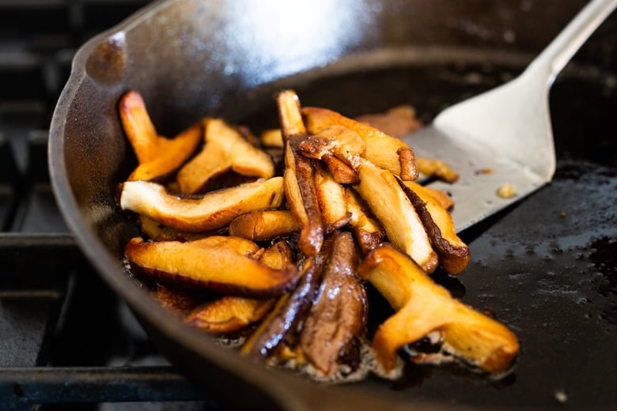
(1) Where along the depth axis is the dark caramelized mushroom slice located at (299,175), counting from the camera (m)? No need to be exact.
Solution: Approx. 0.33 m.
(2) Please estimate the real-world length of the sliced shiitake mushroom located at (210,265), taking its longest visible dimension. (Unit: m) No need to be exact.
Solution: Approx. 0.05 m.
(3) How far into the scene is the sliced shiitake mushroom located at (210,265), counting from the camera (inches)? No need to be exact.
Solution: Approx. 12 in.
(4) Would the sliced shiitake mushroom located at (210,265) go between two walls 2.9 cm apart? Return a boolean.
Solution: True
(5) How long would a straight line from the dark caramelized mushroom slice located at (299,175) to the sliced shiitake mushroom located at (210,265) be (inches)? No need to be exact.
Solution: Approx. 2 in.
